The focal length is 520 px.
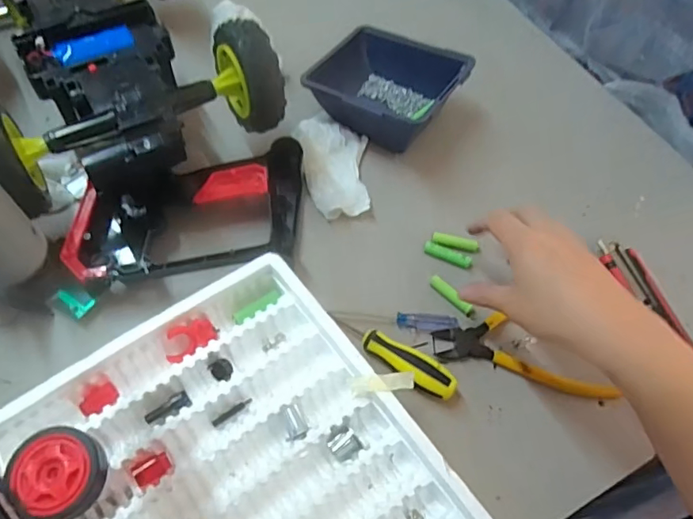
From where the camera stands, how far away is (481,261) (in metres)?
0.479

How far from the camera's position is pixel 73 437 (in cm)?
33.0

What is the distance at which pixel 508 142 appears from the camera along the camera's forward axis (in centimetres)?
56.1

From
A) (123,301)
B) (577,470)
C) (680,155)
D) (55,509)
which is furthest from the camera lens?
(680,155)

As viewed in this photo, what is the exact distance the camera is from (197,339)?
39.6 centimetres

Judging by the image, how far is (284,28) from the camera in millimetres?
778

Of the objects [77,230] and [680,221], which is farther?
[680,221]

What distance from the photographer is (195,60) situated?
58.4cm

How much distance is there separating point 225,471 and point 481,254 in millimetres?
287

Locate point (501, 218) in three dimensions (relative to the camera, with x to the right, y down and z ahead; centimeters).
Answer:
(11.7, -3.1, 39.7)

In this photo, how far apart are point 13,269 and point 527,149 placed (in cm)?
48.9

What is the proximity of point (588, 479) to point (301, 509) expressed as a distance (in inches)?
8.66

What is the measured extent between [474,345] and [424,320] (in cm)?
4.6

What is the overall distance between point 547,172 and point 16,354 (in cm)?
52.1

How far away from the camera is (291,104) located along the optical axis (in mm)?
569

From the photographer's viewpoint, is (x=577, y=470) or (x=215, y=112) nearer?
(x=577, y=470)

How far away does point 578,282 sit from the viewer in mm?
331

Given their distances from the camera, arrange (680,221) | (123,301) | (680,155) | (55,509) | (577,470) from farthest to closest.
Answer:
(680,155), (680,221), (123,301), (577,470), (55,509)

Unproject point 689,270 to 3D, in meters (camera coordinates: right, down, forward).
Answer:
(0.318, 0.010, 0.492)

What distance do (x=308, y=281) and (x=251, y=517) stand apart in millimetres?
192

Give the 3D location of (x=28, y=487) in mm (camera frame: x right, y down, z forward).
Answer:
(-199, 143, 316)

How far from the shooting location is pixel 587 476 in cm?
39.8

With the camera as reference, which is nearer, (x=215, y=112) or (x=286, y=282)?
(x=286, y=282)
